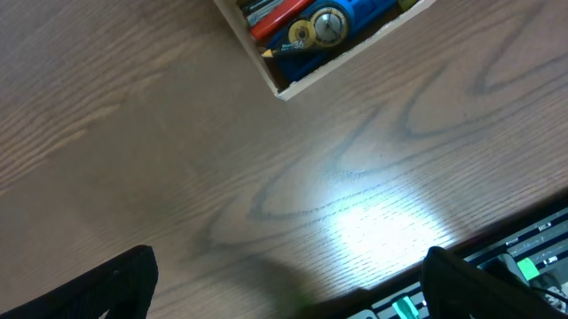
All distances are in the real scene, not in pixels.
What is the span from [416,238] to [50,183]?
0.510 m

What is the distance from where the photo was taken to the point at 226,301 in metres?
0.404

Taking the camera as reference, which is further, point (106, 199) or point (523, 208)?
point (106, 199)

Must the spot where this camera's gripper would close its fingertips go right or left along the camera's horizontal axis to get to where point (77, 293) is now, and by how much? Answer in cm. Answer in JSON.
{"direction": "left", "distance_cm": 4.5}

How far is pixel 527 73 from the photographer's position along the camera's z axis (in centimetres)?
32.1

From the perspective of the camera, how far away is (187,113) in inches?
14.61

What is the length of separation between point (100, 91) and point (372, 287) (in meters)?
0.443

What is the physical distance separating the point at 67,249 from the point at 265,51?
0.406 m

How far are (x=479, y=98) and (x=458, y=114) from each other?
29 millimetres

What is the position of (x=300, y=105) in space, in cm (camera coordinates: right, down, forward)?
(1.7, -6.7, 35.4)

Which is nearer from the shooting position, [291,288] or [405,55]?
[405,55]

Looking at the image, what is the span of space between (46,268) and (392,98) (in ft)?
1.805

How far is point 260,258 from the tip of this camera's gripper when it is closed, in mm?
312

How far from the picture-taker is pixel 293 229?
37.8 cm

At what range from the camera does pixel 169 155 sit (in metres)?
0.382

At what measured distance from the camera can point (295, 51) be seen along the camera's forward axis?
30.7 cm

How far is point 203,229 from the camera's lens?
39.2 cm

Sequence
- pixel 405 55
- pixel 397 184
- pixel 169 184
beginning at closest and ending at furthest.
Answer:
pixel 405 55 → pixel 397 184 → pixel 169 184

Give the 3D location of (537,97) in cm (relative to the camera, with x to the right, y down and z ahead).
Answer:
(28.5, -7.1, 32.3)

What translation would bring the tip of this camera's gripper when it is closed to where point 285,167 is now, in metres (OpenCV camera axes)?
(0.000, -0.024, 0.272)

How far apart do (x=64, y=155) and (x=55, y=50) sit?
0.464ft

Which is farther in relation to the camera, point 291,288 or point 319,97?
point 291,288

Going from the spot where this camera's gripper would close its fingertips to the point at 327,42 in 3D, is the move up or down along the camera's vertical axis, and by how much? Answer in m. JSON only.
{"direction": "up", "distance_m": 0.156}

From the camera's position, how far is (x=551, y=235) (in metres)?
0.325

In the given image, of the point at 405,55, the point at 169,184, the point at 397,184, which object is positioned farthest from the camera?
the point at 169,184

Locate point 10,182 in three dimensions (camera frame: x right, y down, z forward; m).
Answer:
(-0.402, 0.034, 0.416)

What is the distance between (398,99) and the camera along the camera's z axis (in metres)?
0.340
